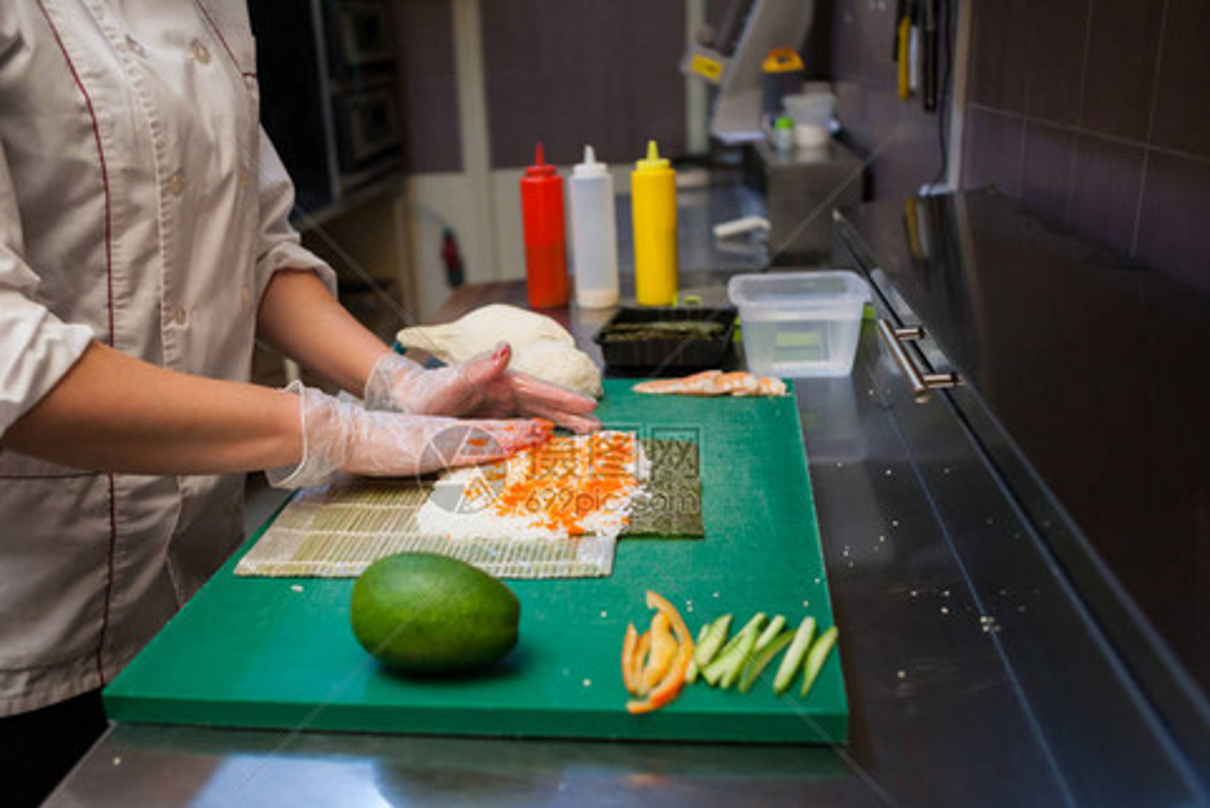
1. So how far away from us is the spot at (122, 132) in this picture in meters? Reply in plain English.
1.09 m from the camera.
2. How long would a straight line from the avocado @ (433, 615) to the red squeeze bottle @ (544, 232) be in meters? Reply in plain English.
approx 0.99 m
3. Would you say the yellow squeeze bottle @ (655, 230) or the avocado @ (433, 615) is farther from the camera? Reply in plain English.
The yellow squeeze bottle is further away.
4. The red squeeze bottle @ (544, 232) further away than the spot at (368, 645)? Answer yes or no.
Yes.
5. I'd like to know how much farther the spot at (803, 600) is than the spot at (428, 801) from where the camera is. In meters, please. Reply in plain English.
My estimate is 0.13 m.
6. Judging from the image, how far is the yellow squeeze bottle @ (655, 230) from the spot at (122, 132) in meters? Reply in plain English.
0.82 m
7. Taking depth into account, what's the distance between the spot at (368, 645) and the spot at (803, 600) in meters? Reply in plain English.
~0.28 m
